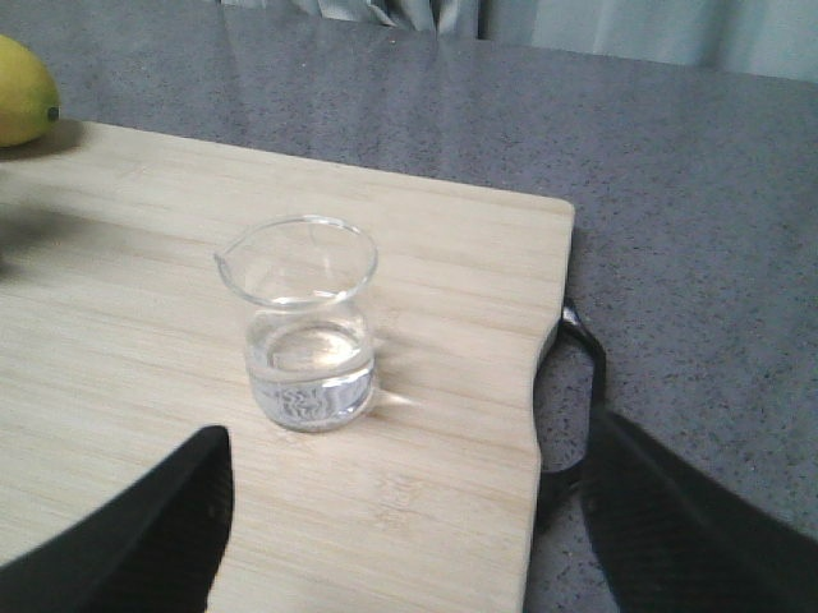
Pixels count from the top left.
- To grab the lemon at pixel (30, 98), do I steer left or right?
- Left
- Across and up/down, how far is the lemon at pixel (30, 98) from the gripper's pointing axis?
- Left 8.2 inches / up 1.9 inches
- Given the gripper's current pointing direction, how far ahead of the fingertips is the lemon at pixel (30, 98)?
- About 10.6 inches
